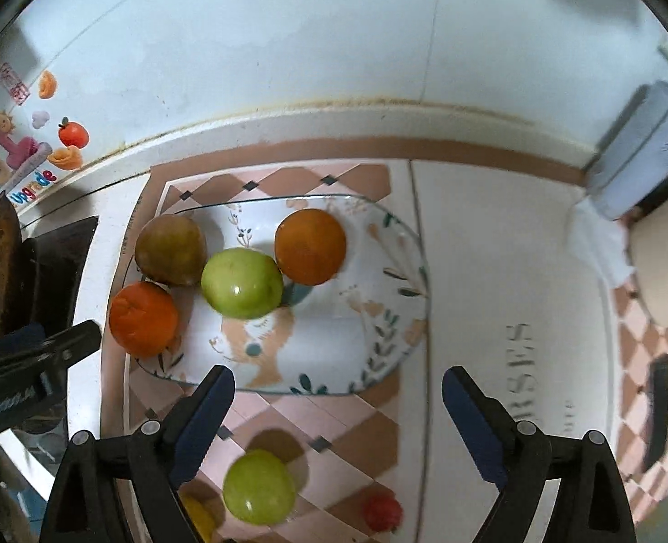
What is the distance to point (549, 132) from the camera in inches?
9.50

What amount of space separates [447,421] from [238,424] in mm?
173

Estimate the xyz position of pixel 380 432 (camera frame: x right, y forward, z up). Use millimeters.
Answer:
(36, 190, -124)

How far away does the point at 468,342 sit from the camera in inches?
8.24

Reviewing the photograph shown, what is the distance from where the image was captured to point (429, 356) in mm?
209

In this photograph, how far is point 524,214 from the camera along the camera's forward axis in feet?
0.813

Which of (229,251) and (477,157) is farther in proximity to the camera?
(477,157)

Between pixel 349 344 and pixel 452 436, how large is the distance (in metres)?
0.115

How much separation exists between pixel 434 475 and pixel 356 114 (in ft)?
1.142

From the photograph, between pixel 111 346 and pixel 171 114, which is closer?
pixel 111 346

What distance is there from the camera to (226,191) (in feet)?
0.934

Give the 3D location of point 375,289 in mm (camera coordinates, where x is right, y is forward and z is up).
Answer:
(33, 222, -14)

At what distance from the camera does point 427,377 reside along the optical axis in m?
0.203

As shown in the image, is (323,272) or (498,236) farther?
(498,236)

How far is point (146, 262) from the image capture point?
0.188 meters

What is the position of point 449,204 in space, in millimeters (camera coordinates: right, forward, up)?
(114, 256, 68)

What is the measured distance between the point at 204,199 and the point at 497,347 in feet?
1.079

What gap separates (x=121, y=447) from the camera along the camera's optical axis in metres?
0.053

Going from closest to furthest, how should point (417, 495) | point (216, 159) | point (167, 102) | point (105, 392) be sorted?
point (417, 495)
point (105, 392)
point (167, 102)
point (216, 159)

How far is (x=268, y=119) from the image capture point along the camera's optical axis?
0.879 ft

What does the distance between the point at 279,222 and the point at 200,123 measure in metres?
0.176

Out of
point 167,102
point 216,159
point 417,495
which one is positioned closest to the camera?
point 417,495

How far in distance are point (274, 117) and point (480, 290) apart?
0.269 m
